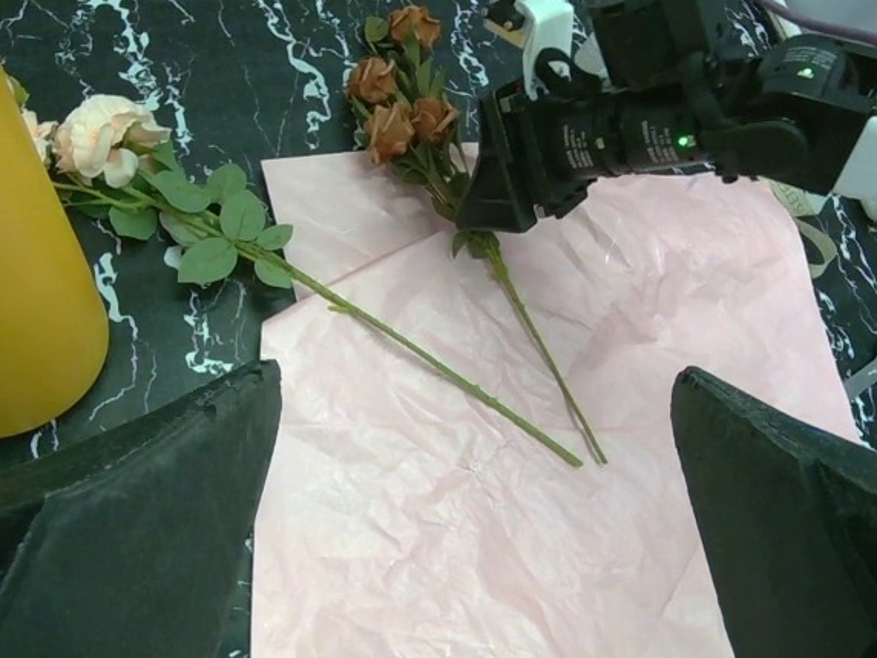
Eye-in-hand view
- Pushing it away from the image centre, which direction does the green leaf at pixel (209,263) go: left or right?
- left
- With the gripper at the image centre, which of its sides is more likely to bump the green leaf, right or left?
- left
